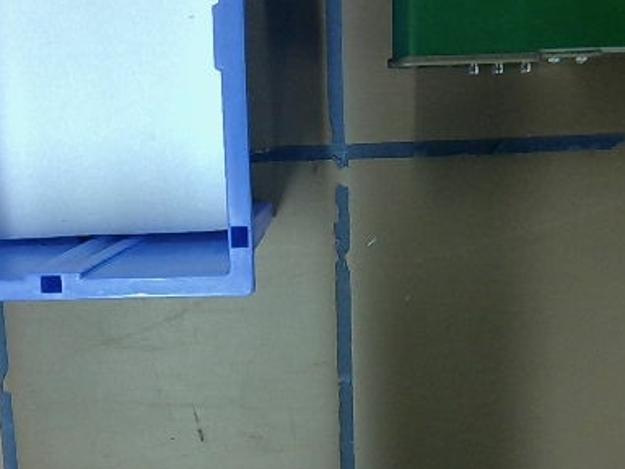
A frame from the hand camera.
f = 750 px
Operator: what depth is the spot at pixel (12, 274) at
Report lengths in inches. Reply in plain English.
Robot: I'd estimate 15.0 inches.
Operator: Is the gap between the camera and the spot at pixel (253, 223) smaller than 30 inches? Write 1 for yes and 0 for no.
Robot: 1
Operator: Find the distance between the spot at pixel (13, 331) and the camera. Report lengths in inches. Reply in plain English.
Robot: I'd estimate 20.2 inches.
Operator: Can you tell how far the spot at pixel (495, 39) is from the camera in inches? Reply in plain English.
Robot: Roughly 16.3 inches from the viewpoint.
